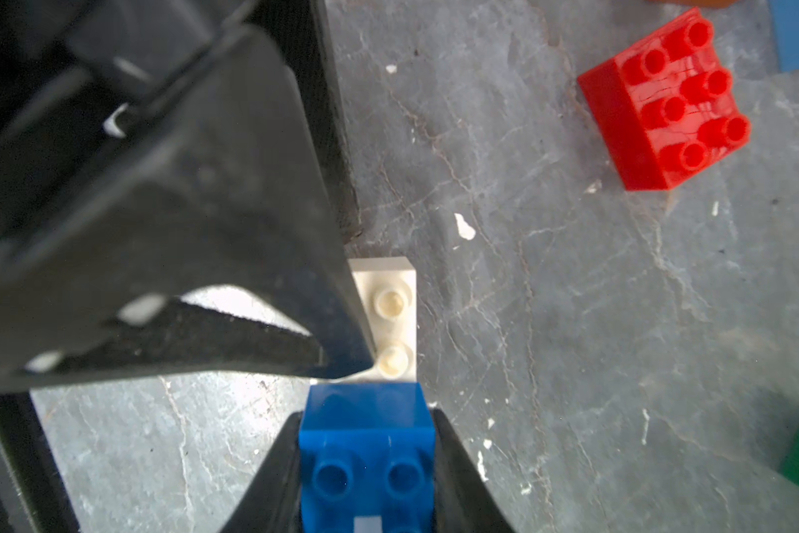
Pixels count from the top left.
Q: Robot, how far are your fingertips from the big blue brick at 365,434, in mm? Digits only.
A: 20
